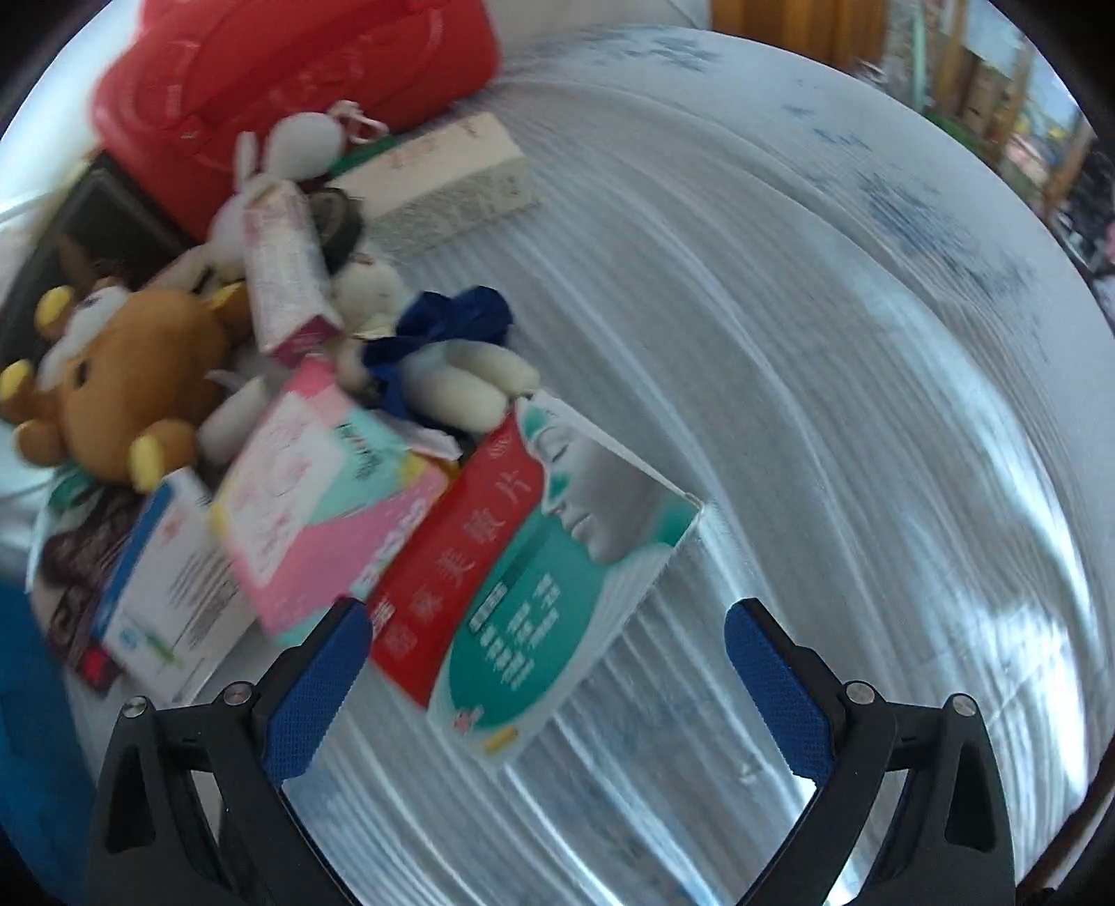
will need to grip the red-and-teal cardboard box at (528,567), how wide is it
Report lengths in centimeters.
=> Approximately 6.8 cm
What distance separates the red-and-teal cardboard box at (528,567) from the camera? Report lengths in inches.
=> Approximately 5.0 in
